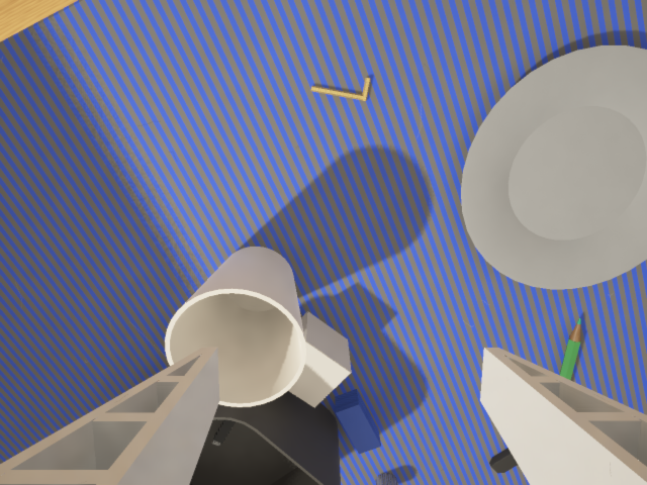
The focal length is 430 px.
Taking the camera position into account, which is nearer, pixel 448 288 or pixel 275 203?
pixel 275 203

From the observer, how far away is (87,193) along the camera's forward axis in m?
0.343

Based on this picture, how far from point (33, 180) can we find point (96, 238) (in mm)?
64

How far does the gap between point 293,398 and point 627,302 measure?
0.312 metres

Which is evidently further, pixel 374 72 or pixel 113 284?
pixel 113 284

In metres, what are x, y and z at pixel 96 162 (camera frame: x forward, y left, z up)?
(0.334, 0.177, 0.063)

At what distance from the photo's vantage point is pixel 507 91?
11.98 inches

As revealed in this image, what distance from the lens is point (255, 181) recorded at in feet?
1.118

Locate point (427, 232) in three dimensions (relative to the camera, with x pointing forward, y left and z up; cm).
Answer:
(35.8, -8.7, 0.8)

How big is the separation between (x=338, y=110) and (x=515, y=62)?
13.2cm

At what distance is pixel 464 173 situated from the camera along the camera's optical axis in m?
0.326

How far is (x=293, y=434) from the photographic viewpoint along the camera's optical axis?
351 mm

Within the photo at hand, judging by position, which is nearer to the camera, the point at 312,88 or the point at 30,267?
the point at 312,88

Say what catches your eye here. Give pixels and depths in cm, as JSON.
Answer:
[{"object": "bin", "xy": [263, 462], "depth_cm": 44.6}, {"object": "plate", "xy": [563, 172], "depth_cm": 33.7}, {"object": "plug", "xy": [222, 431], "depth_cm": 42.1}, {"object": "cup", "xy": [245, 327], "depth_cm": 35.8}, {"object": "block", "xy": [321, 361], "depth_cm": 34.7}, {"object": "hex key", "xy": [345, 93], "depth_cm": 31.4}]

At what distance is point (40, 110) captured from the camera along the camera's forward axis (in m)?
0.320

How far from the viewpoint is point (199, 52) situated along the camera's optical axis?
12.06 inches

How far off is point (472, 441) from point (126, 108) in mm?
446

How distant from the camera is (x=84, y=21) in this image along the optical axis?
29.9 cm
